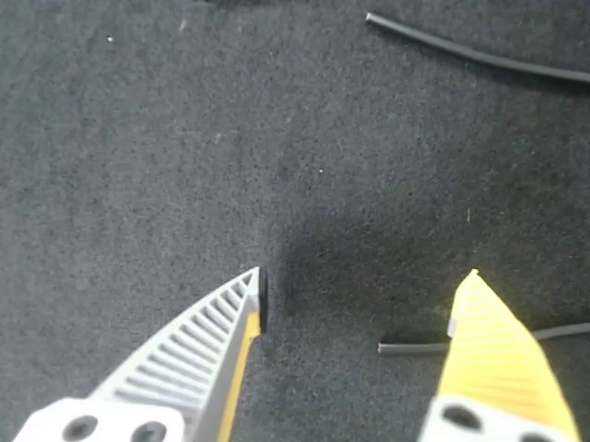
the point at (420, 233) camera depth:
13 cm
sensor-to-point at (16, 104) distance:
13 cm
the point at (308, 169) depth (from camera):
13 cm
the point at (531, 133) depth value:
12 cm
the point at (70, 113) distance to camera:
13 cm
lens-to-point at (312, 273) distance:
13 cm
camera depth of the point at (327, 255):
13 cm
